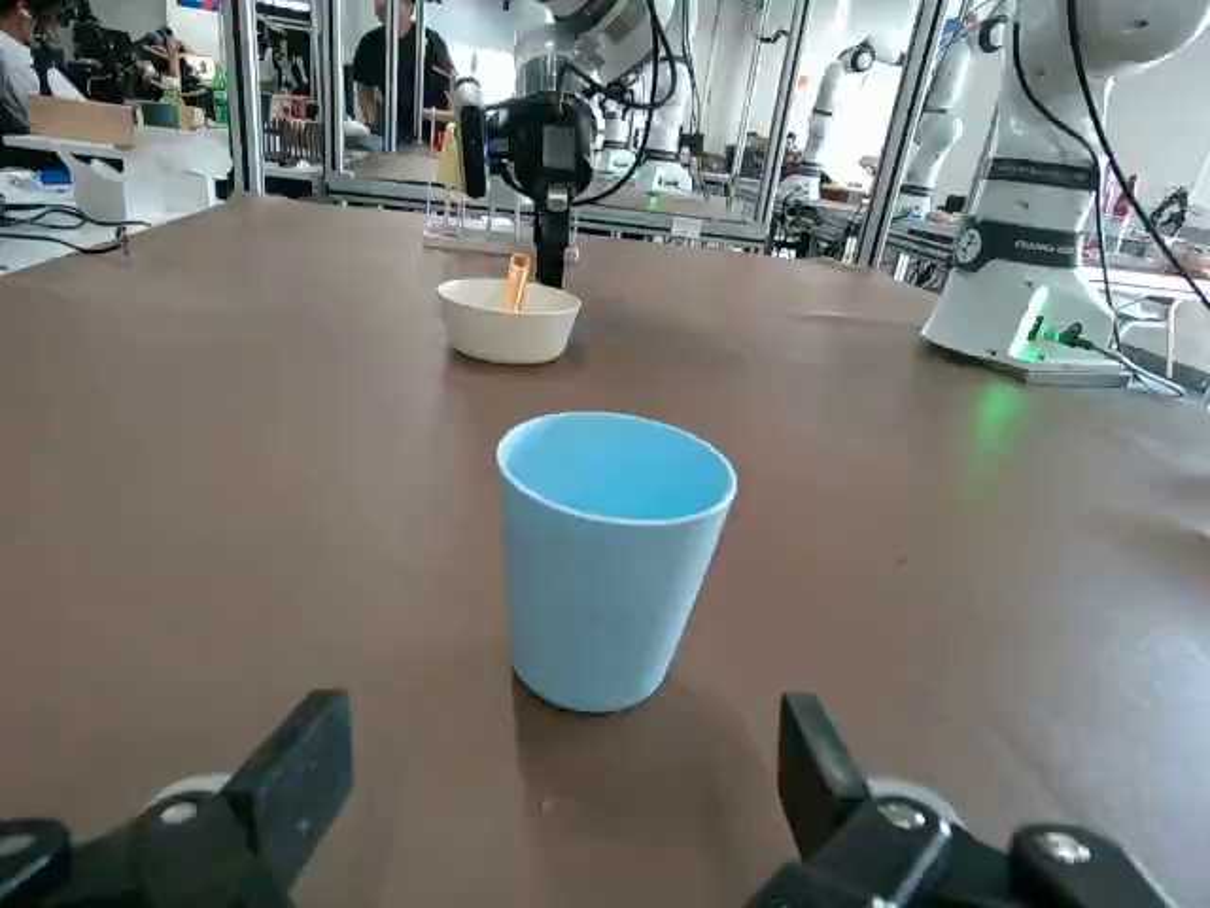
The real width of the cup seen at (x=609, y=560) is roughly six centimetres.
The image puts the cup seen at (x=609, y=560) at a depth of twenty-one centimetres.
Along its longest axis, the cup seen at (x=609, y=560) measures ten centimetres.
